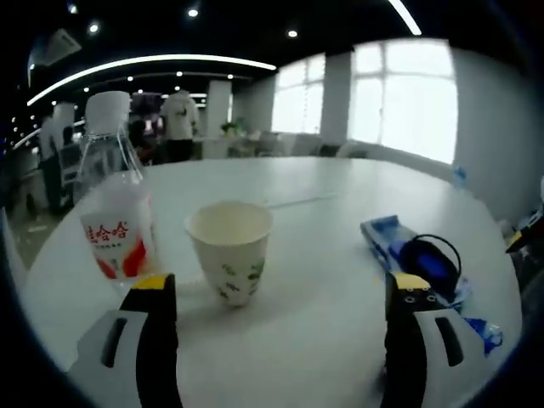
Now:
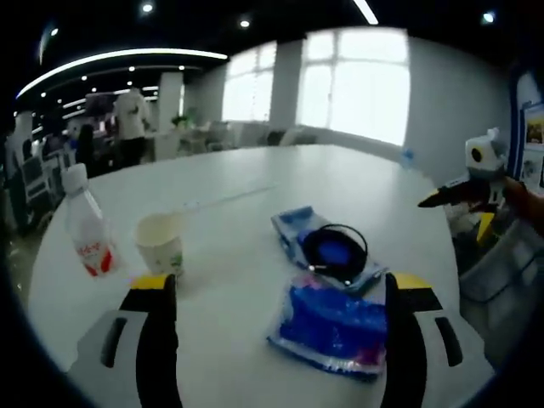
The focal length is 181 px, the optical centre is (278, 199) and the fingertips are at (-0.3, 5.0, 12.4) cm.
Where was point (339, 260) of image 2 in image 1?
[438, 274]
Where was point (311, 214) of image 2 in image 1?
[397, 224]
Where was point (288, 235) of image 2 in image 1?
[383, 245]
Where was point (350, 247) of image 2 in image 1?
[444, 262]
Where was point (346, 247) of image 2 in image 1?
[440, 261]
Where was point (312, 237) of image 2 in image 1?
[407, 248]
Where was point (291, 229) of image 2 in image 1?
[383, 239]
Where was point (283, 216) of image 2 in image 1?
[376, 223]
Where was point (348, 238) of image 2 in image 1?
[440, 252]
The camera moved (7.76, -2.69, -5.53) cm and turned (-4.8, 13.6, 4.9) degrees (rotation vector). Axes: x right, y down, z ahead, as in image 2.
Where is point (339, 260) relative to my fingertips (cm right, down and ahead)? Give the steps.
In image 1: (438, 274)
Lens distortion: too large to triangulate
Estimated depth ≈ 25.4 cm
Right of the camera ≈ 9.3 cm
Down from the camera ≈ 9.3 cm
From the fingertips = (right, down, depth) - fingertips = (9.3, 9.3, 25.4) - (-0.3, 5.0, 12.4) = (9.6, 4.3, 13.0) cm
Between the fingers? no
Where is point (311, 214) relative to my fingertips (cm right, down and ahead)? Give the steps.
In image 1: (397, 224)
Lens distortion: too large to triangulate
Estimated depth ≈ 37.6 cm
Right of the camera = (x - centre x) · depth / focal length = (311 - 278) · 37.6 / 181 = 6.9 cm
Down from the camera = (y - centre y) · depth / focal length = (214 - 199) · 37.6 / 181 = 3.1 cm
From the fingertips = (right, down, depth) - fingertips = (6.9, 3.1, 37.6) - (-0.3, 5.0, 12.4) = (7.2, -1.9, 25.2) cm
Between the fingers? no
